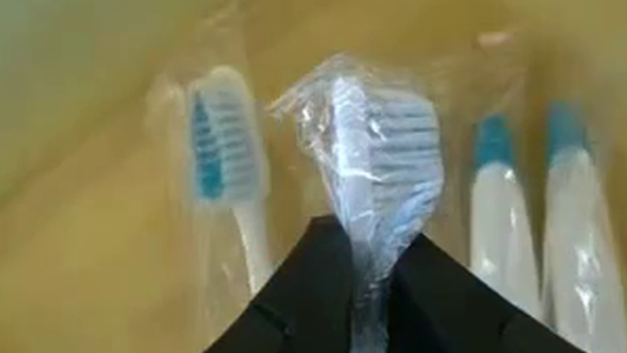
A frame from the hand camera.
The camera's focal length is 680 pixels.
- Give me the depth of point (299, 9).
a. 6.3 inches b. 3.1 inches c. 1.5 inches d. 0.7 inches
- a.
- What depth does the camera see point (112, 221) at?
a. 6.6 inches b. 3.6 inches c. 2.0 inches d. 1.1 inches
- a.
- Please give distance of point (463, 314) from point (55, 295).
a. 3.1 inches b. 4.9 inches c. 2.0 inches d. 1.2 inches
- b.
- closest to cam between point (144, 160) and point (463, 314)?
a. point (144, 160) b. point (463, 314)
- b.
- need distance point (112, 221) to point (299, 9)
a. 2.7 inches b. 5.3 inches
- a.
- Is the gap between the camera and point (322, 22) smaller than 10 inches?
a. No b. Yes
- b.
